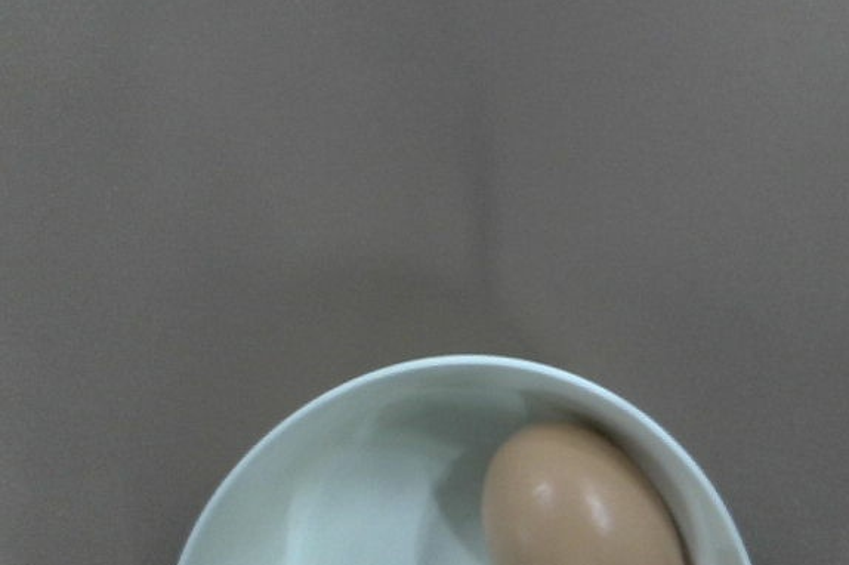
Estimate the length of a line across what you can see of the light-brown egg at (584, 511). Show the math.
Physical size ≈ 4.1 cm
Edges: (482, 511), (667, 511)
Apparent size = 667 − 482 = 185 px
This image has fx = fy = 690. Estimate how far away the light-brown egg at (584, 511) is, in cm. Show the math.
Distance from the camera = focal length × physical size / apparent size = 690 × 4.1 / 185 = 15.3 cm
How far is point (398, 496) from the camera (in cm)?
17.7
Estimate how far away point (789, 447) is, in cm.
18.4
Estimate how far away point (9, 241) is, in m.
0.185
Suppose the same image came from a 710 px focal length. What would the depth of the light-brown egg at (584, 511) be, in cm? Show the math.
Distance from the camera = focal length × physical size / apparent size = 710 × 4.1 / 185 = 15.7 cm
